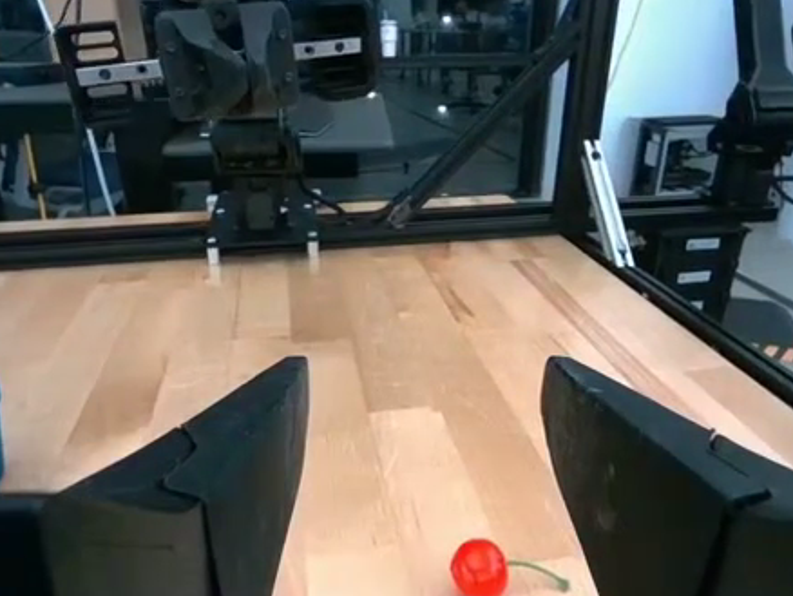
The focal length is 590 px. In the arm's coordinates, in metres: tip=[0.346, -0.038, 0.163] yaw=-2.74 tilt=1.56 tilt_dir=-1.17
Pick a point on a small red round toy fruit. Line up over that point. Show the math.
Small red round toy fruit: at (477, 562)
Spot straight below the gripper: below the image
Error right in the image ≈ 0.032 m
Error up in the image ≈ 0.098 m
Image right, in the arm's axes = (cos(yaw), sin(yaw)) = (cos(-2.74), sin(-2.74)) = (-0.920, -0.391)
Image up, in the arm's axes = (-sin(yaw), cos(yaw)) = (0.391, -0.920)
Move = error right × image right + error up × image up = 0.032 × (-0.920, -0.391) + 0.098 × (0.391, -0.920) = (0.009, -0.103) m
Target = tip + move = (0.346, -0.038) + (0.009, -0.103) = (0.355, -0.141) m
Distance to move = √(0.009² + (-0.103)²) = 0.103 m
Already lined up (within 0.02 m)? 0.103 ≥ 0.02, so no
